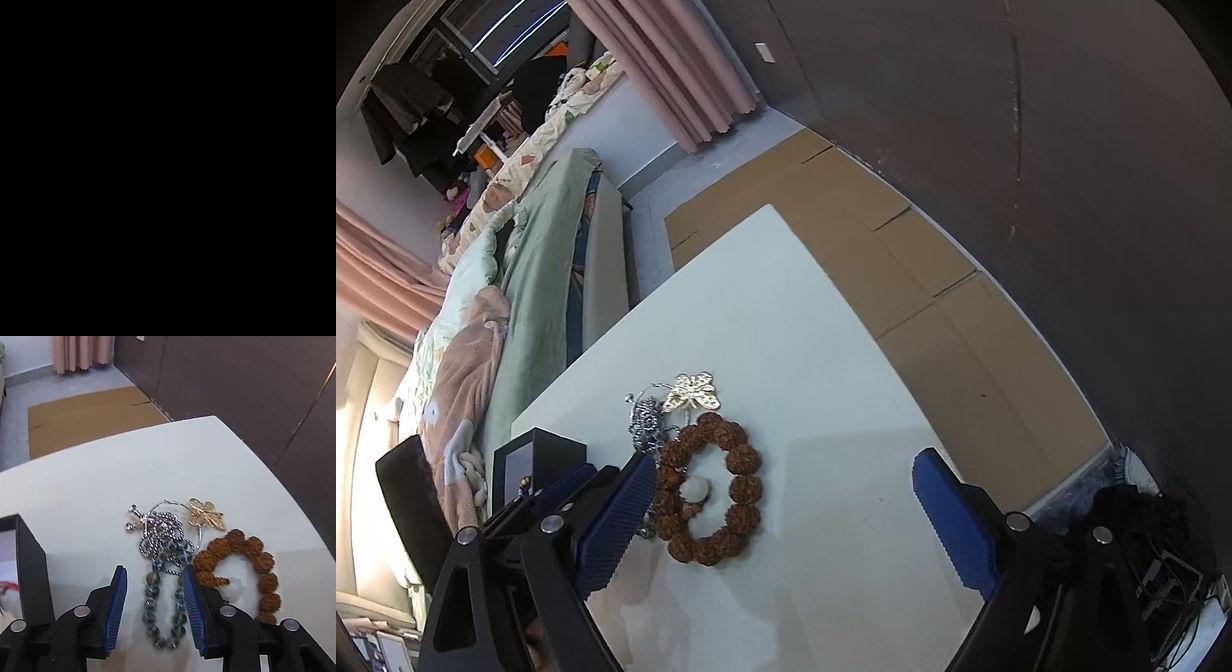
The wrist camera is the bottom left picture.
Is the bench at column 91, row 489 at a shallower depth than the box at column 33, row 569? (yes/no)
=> No.
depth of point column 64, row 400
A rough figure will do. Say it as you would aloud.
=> One hundred four centimetres.
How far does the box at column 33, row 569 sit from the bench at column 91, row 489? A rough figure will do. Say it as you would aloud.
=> Ten centimetres.
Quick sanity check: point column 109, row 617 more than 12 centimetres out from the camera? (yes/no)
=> No.
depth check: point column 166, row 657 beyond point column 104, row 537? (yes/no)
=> No.
